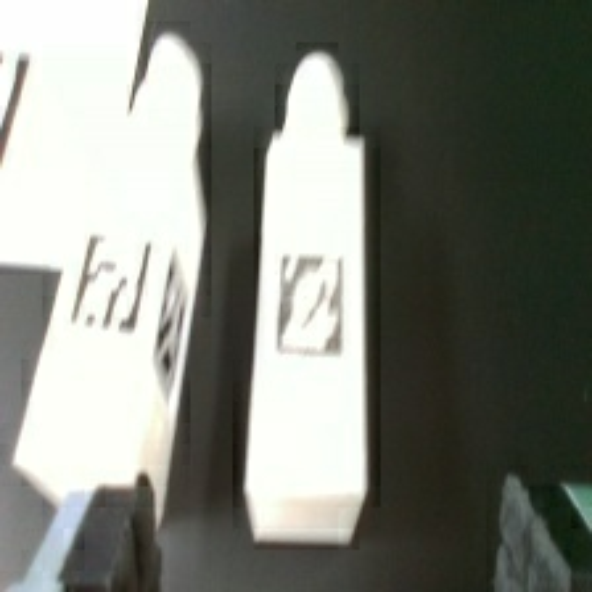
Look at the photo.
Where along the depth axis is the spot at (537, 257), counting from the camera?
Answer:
Roughly 16.3 cm
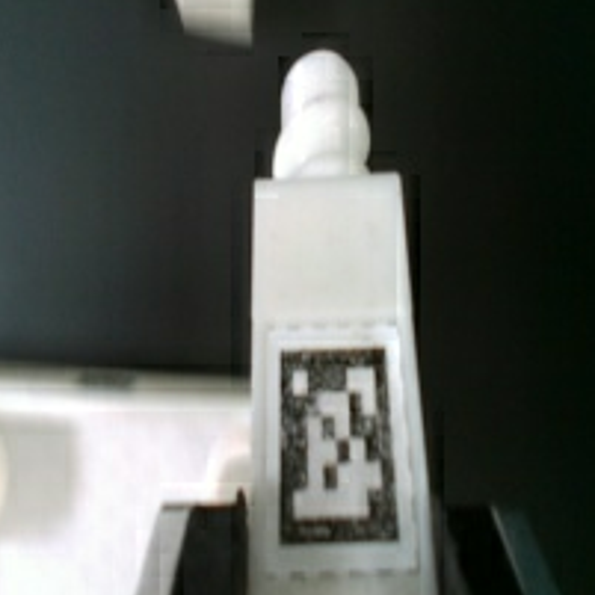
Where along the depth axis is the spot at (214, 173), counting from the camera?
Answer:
Roughly 20.7 cm
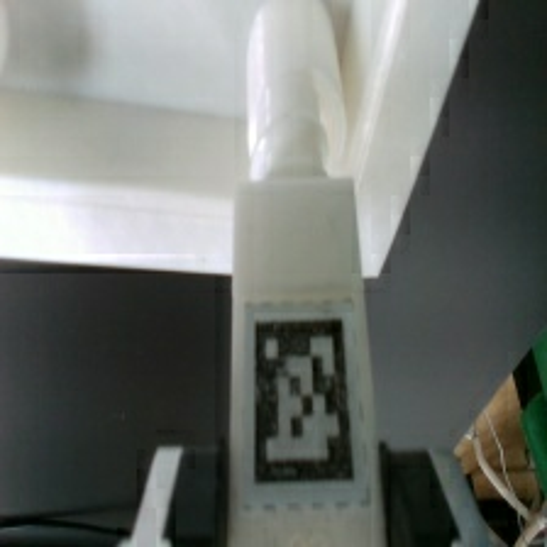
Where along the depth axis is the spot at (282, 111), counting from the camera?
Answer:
Roughly 9.5 cm
